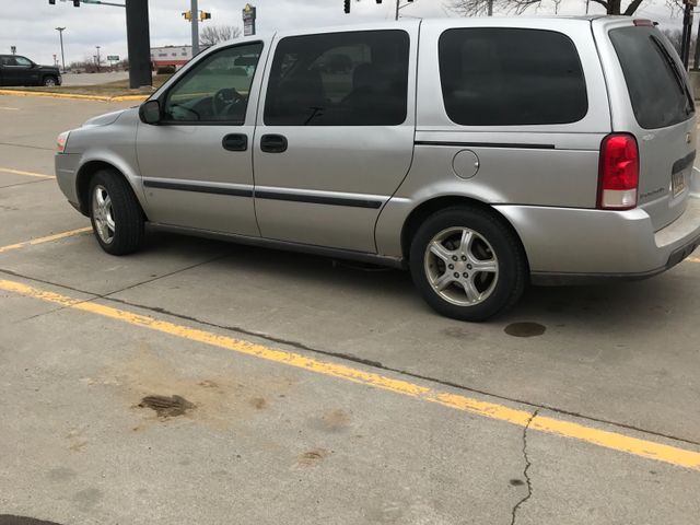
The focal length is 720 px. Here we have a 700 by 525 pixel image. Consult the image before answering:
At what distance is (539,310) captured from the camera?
4734 mm

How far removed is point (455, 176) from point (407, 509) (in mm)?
2165

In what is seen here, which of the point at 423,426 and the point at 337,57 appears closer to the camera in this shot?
the point at 423,426

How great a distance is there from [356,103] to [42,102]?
2011cm

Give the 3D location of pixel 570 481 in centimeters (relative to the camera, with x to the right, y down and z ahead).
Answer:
(86, 86, 282)

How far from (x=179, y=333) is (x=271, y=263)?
62.4 inches

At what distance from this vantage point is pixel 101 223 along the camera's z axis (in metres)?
6.04

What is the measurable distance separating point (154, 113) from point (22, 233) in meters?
2.37

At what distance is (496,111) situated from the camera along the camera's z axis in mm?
4113

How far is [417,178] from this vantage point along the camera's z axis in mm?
4379

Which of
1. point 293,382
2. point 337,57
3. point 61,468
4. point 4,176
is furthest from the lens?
point 4,176

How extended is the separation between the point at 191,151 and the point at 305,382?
7.59ft

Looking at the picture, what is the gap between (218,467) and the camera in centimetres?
296

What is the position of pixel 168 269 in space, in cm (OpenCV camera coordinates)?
(-143, 6, 570)

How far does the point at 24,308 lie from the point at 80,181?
1638 mm

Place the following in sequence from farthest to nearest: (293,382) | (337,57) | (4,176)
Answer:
(4,176), (337,57), (293,382)

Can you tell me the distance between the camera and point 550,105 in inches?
156

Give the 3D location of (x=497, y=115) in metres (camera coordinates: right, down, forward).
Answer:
(0.84, -0.84, 4.11)

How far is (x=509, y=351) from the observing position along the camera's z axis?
4.08 meters

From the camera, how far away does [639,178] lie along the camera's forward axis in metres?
3.86

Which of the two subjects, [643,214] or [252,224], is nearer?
[643,214]

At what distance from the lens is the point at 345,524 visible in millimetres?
2590

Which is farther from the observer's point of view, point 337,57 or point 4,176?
point 4,176
